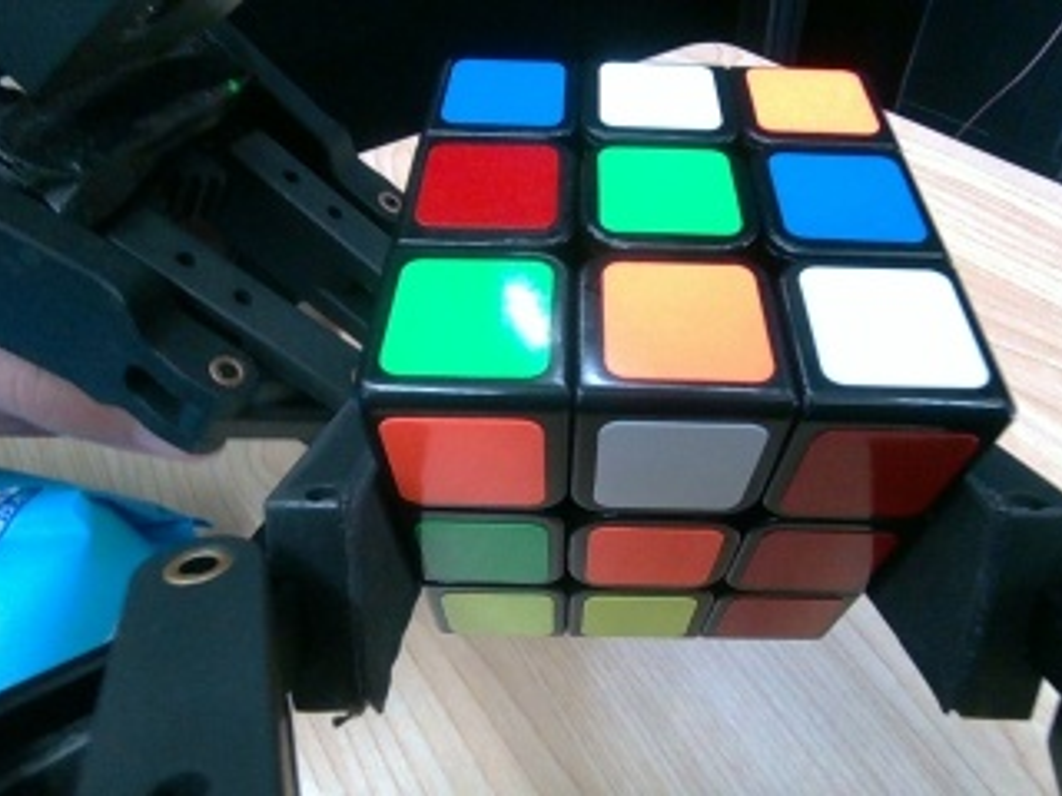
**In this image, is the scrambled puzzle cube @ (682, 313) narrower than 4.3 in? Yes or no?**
Yes.

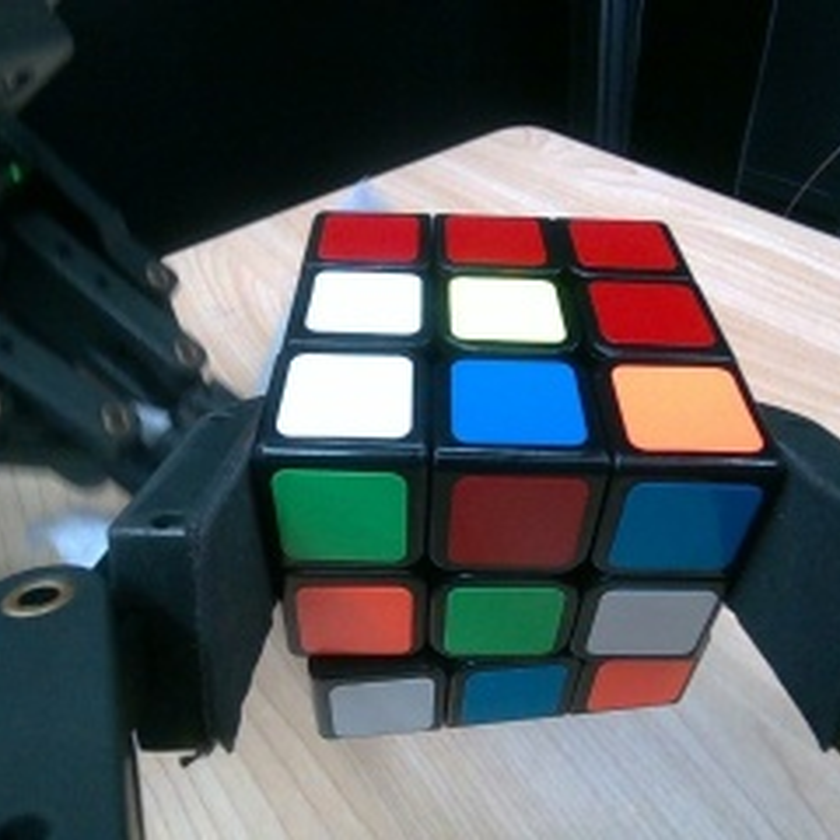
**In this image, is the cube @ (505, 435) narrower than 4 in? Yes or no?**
Yes.

